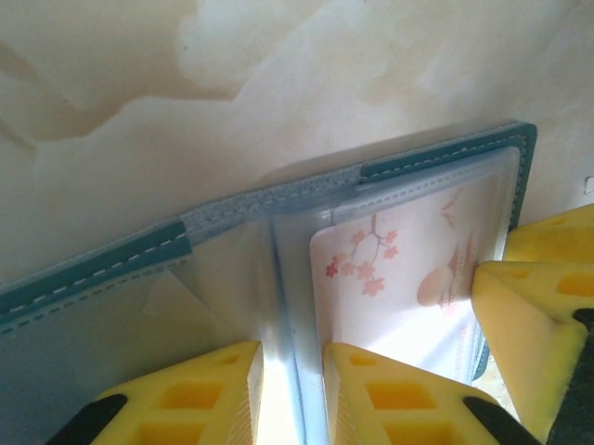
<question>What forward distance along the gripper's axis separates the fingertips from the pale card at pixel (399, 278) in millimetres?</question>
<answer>8 mm.</answer>
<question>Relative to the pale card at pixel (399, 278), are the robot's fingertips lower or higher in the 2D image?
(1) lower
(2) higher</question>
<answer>(1)</answer>
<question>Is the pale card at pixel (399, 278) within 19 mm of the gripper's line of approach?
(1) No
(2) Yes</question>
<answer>(1)</answer>
